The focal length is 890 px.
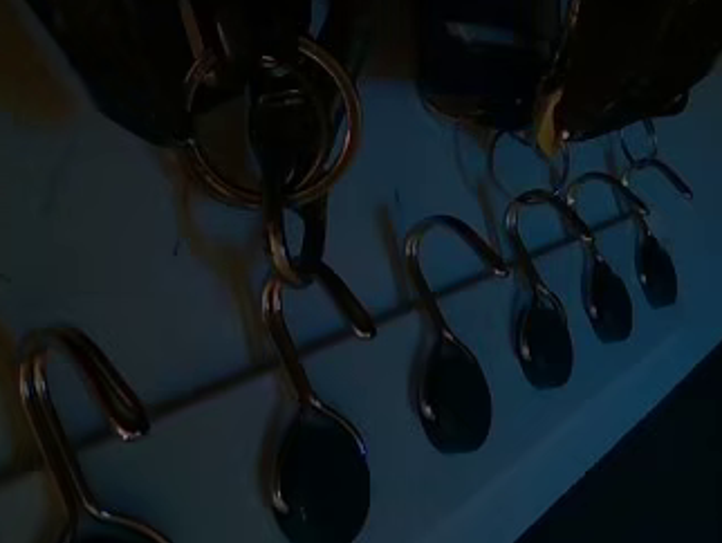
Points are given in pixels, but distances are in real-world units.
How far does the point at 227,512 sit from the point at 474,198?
95 mm

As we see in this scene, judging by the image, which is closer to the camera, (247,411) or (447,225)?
(247,411)

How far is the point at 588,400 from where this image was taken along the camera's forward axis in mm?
219

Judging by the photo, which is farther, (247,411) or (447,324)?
(447,324)

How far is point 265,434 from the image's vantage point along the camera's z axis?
131mm

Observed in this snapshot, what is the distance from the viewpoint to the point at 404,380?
6.32 inches

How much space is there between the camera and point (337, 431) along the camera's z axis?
139mm

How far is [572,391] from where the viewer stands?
8.38 inches

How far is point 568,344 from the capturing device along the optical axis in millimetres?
211

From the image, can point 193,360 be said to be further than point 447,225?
No

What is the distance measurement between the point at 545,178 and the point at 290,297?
0.100 metres

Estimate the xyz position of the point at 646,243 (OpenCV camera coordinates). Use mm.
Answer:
(81, -8, 257)

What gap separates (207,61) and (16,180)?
2.8 cm

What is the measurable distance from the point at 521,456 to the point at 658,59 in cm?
11.7

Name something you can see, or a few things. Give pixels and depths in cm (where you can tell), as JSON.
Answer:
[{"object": "key ring", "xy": [267, 122]}, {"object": "hook", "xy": [283, 330], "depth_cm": 13.5}]

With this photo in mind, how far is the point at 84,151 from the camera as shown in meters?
0.114

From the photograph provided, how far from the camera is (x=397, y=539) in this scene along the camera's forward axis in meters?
0.153

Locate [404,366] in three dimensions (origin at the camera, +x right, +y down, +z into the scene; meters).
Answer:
(0.008, 0.017, 0.161)
